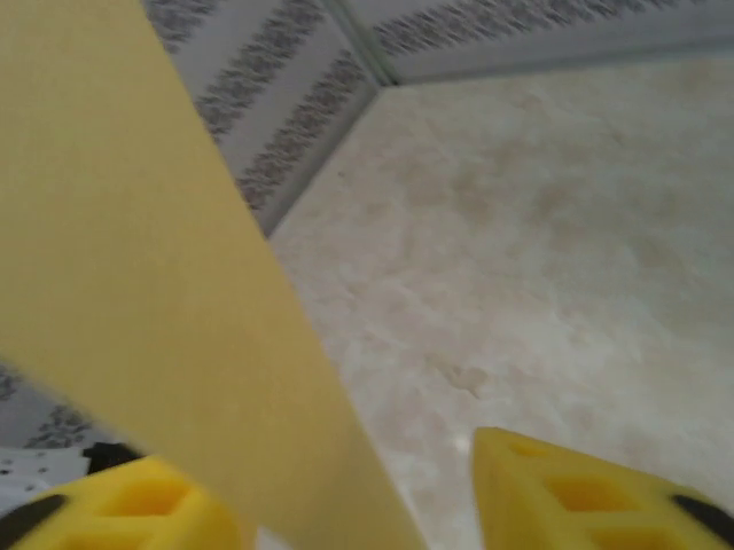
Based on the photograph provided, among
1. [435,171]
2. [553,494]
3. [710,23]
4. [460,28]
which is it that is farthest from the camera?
[460,28]

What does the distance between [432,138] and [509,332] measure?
0.37m

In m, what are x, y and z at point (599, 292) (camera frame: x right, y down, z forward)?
(0.207, 0.012, 0.400)

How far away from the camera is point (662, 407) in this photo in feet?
1.06

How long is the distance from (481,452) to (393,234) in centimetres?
53.5

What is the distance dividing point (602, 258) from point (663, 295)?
0.210 feet

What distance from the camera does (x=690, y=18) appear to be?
0.47 metres

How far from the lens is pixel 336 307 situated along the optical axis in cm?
59.8

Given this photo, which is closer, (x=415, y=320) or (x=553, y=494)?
(x=553, y=494)

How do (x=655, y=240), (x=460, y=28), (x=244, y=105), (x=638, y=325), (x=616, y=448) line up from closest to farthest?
(x=616, y=448) → (x=638, y=325) → (x=655, y=240) → (x=460, y=28) → (x=244, y=105)

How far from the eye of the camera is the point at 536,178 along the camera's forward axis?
20.44 inches

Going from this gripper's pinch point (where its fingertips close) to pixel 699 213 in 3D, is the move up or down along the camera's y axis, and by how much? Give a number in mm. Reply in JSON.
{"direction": "up", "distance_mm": 93}

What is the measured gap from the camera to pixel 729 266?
35.0 cm

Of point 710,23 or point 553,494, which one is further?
point 710,23

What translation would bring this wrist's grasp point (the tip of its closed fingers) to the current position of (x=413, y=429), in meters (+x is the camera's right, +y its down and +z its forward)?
(0.043, 0.108, 0.339)

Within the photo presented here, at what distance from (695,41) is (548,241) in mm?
276

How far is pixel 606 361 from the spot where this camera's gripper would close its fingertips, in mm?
335

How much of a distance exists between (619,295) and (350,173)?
494 mm

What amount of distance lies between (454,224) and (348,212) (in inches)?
8.15

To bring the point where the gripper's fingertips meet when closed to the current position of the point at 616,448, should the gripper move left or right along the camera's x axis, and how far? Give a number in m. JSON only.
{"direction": "right", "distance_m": 0.182}

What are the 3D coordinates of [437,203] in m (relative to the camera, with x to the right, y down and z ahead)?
(0.092, -0.101, 0.595)

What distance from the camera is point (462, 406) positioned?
416mm

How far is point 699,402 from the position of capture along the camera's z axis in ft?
1.03

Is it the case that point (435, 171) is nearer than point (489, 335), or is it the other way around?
point (489, 335)

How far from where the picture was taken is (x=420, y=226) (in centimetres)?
59.0

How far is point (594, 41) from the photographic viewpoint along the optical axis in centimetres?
56.5

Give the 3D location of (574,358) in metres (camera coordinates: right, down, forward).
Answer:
(0.176, 0.067, 0.381)
